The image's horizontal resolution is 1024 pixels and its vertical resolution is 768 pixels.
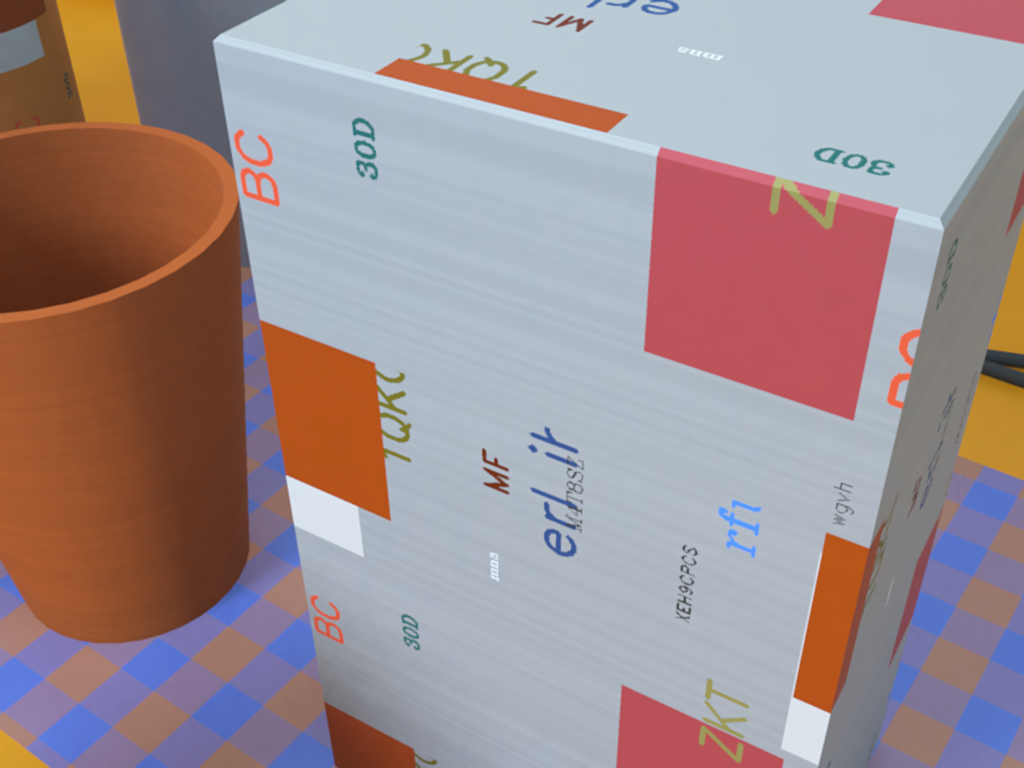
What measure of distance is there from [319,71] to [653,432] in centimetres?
6.2

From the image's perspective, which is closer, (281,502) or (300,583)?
(300,583)

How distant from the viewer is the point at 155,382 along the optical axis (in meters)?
0.242

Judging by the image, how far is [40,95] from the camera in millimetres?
430

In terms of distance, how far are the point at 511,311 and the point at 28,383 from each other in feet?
0.370

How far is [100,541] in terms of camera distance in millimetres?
262

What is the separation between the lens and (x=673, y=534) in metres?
0.167

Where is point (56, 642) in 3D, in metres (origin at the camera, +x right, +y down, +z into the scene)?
(-0.106, 0.060, 0.289)

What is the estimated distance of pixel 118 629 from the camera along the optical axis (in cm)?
28.4

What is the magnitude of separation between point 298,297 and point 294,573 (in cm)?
13.9

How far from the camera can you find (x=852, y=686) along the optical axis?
0.602 feet

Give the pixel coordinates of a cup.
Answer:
(120, 378)

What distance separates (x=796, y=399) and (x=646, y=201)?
2.9 cm

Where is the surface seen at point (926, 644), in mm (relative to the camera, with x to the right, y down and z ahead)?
(96, 60, 285)

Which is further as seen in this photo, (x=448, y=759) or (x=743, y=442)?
(x=448, y=759)

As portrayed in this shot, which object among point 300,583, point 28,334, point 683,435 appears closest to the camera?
point 683,435

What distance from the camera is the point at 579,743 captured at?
20.7cm

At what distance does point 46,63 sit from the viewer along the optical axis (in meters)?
0.428
